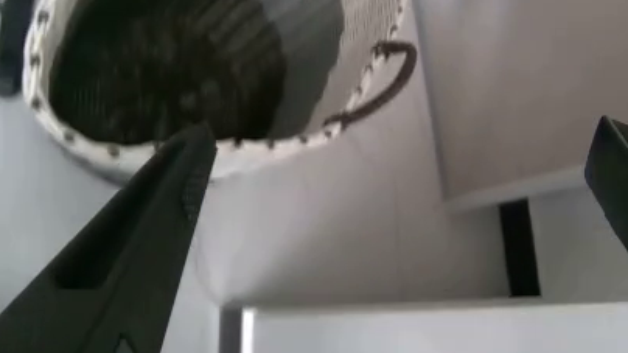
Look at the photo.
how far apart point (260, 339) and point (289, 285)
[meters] 0.186 m.
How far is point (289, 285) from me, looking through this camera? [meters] 0.958 m.
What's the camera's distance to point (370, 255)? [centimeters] 108.1 cm.
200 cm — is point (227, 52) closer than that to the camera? Yes.
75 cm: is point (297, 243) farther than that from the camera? Yes.
